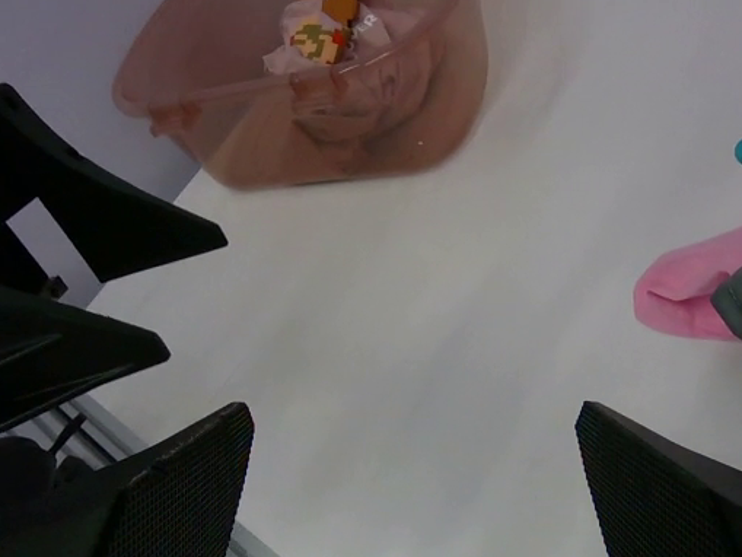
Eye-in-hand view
Give the along-axis distance from the fingertip plane to the brighter pink garment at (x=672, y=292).
220 millimetres

Is the brighter pink garment rightward of where the gripper currently is?
yes

